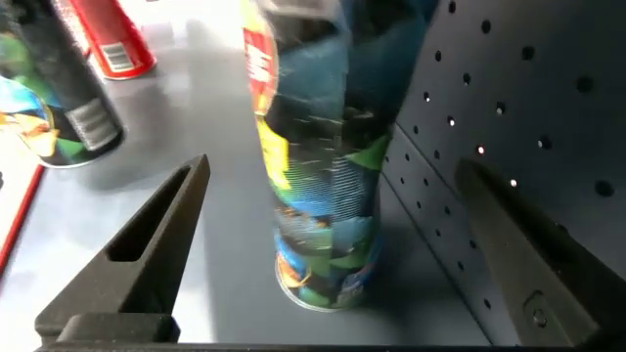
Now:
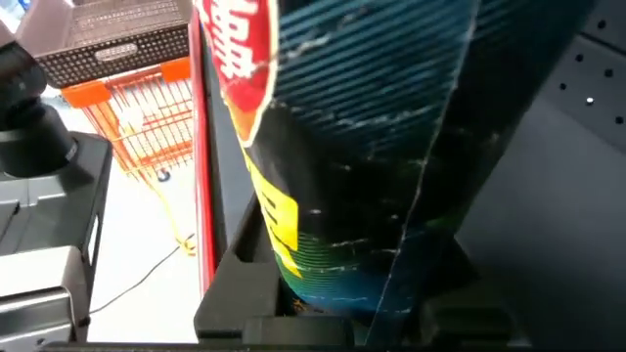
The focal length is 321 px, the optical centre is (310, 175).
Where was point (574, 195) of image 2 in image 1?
hidden
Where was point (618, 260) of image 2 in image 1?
[371, 331]
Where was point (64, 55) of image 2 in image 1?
out of view
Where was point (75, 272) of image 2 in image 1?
out of view
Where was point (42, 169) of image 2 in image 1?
out of view
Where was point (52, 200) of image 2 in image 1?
out of view
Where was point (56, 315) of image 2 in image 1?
out of view
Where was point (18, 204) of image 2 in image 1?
out of view
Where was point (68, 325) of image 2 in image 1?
out of view
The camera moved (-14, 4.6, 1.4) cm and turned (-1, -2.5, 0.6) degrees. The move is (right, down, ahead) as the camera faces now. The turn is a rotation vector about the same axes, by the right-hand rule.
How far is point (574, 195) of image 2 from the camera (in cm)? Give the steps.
In image 1: hidden, so can't triangulate
Depth by eye ≈ 22.8 cm
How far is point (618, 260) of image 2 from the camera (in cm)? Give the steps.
In image 1: (371, 331)
Lens distortion: small
Without the rotation = (371, 331) rotated by (1, 2.5, -0.6) degrees = (387, 325)
Parallax in x = 387 − 618 = -231 px
Pixels from centre = 387 − 310 = 77 px
Depth = (focal length × move right − pixels from centre × move ahead) / parallax = (321 × (-14) − 77 × 1.4) / (-231) = (-4494 − 107.8) / (-231) = -4601.8 / (-231) = 19.9 cm
